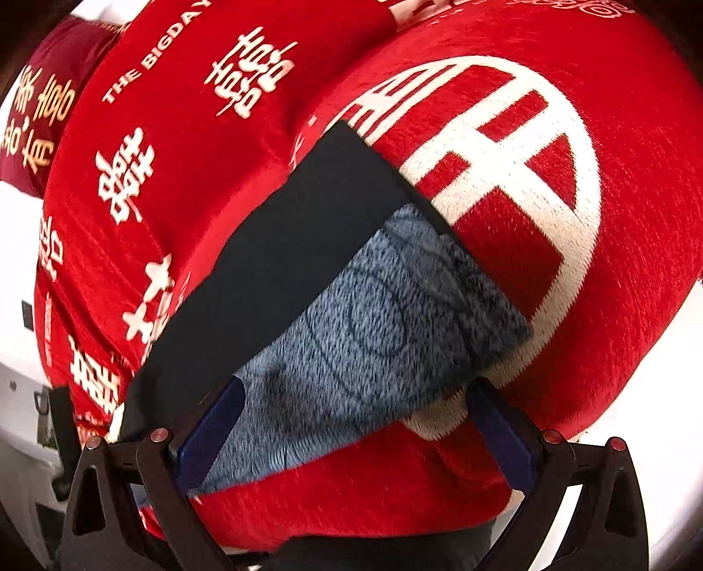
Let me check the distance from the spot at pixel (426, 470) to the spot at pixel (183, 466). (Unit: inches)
4.2 in
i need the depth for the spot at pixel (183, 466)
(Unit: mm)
59 mm
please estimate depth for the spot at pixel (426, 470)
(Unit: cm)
10.9 cm
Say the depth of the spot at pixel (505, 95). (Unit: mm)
100 mm
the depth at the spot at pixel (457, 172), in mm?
114 mm
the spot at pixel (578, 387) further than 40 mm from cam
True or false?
True
